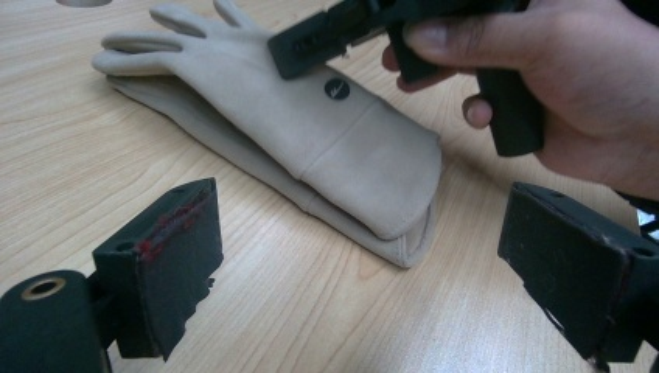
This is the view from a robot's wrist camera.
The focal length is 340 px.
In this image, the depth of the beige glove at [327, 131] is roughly 18 cm.
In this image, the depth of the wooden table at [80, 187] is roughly 17 cm.
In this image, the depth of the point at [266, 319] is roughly 14 cm.
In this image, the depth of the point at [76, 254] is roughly 14 cm.
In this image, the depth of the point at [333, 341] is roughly 13 cm.
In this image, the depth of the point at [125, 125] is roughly 21 cm.
